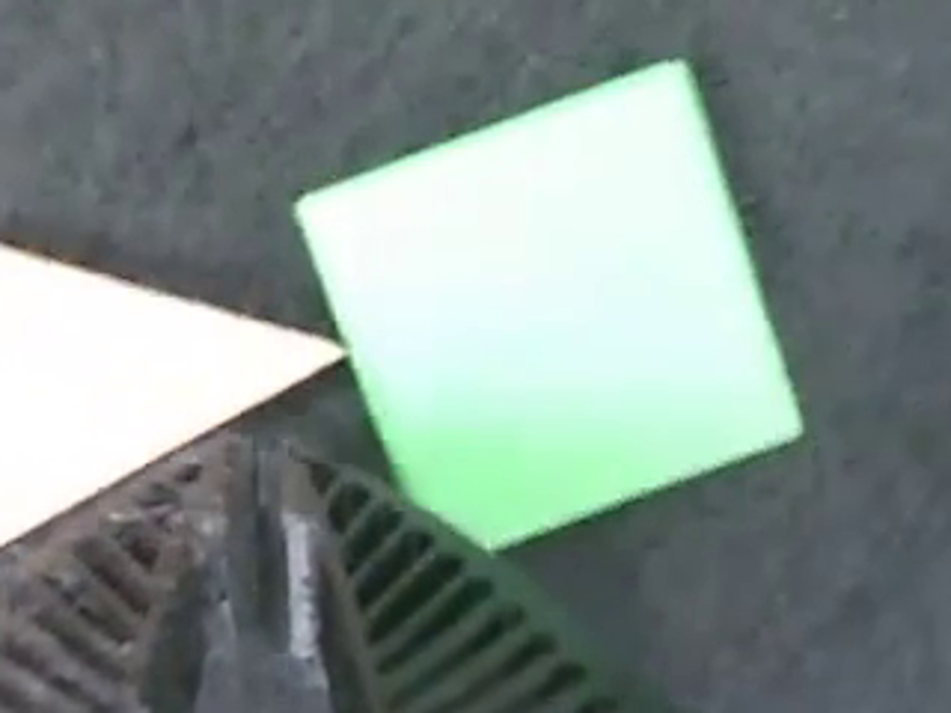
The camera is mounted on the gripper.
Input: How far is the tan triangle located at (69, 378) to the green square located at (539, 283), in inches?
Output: 1.7 in
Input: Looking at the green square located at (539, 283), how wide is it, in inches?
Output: 1.4 in
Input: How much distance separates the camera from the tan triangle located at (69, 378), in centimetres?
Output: 12.3 cm
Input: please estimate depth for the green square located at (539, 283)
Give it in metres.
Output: 0.119 m
